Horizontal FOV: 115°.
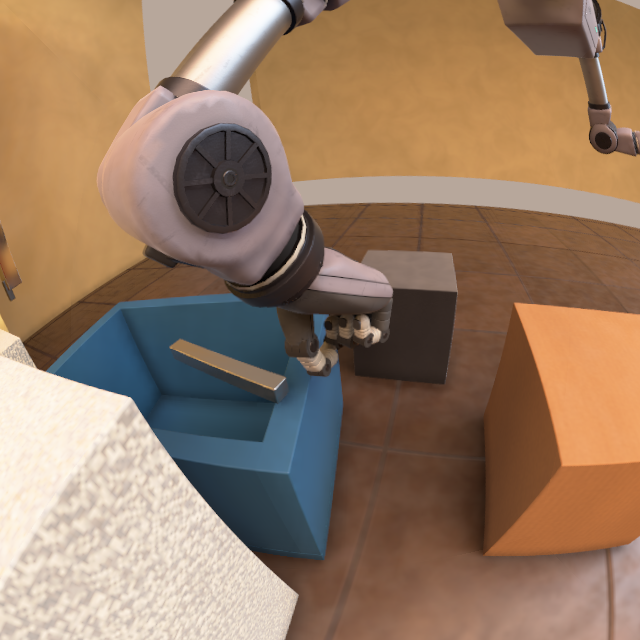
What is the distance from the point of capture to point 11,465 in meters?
0.073

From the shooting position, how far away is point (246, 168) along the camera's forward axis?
0.115m

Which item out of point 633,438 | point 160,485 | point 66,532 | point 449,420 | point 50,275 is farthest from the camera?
point 50,275

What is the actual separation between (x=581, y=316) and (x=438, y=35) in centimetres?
427.1

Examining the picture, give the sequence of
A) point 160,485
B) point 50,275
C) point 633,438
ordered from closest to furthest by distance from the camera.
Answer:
point 160,485
point 633,438
point 50,275

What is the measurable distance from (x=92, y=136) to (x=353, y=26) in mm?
3567

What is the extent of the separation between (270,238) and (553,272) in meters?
1.306

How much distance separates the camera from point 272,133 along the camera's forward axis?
0.392ft

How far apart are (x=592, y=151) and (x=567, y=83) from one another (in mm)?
944

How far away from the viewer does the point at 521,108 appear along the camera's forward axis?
2752mm

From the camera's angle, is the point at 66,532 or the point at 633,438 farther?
the point at 633,438

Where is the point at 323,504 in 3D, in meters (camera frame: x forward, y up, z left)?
(0.365, -0.240, -0.005)

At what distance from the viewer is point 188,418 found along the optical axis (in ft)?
1.929

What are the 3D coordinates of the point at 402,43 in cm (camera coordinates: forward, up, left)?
(279.1, 343.1, -102.4)

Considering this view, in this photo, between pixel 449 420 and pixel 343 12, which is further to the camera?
pixel 343 12

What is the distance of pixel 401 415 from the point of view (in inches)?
22.79

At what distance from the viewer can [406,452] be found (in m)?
0.505

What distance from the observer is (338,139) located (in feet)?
12.372

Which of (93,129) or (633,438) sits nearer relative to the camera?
(633,438)

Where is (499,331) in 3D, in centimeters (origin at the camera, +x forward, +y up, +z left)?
(75.8, -3.1, -48.1)

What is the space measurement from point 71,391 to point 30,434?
30 millimetres

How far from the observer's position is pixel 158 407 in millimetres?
620

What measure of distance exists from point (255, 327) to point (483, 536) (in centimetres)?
48.9
